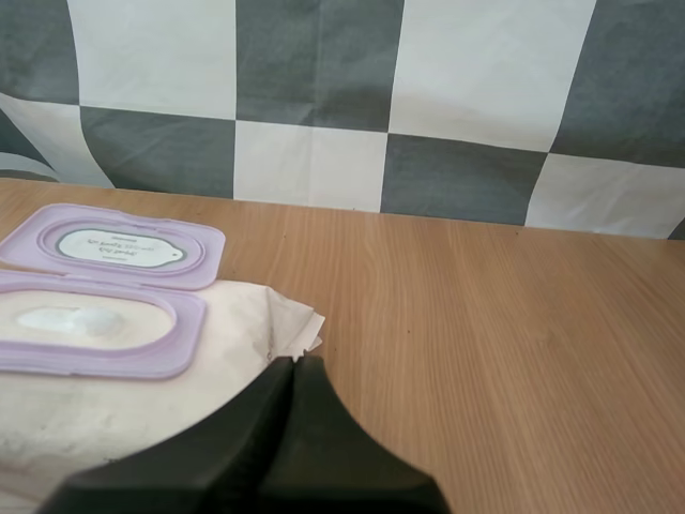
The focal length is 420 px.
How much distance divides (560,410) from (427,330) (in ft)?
0.316

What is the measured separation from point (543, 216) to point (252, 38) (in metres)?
0.342

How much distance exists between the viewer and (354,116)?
41.1 centimetres

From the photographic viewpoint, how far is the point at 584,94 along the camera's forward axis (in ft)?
1.209

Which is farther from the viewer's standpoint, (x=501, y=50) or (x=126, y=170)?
(x=126, y=170)

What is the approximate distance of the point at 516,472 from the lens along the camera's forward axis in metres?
0.217

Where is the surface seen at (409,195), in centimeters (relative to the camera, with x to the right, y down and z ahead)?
(6.8, -6.9, 43.7)

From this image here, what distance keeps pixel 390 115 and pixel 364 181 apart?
0.231 ft

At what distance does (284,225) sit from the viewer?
405mm

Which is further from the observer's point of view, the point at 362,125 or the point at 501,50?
the point at 362,125

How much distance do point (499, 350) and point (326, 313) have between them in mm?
125

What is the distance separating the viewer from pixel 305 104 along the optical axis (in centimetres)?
41.1

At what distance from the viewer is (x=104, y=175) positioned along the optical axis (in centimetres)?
44.5

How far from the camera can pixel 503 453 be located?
225 millimetres

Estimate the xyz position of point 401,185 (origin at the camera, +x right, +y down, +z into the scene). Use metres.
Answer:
(0.059, -0.079, 0.434)

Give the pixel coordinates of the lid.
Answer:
(111,247)

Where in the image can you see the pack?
[127,408]

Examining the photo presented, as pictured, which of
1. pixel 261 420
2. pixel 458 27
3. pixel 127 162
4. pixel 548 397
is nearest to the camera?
pixel 261 420

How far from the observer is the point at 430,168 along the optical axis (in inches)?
16.66
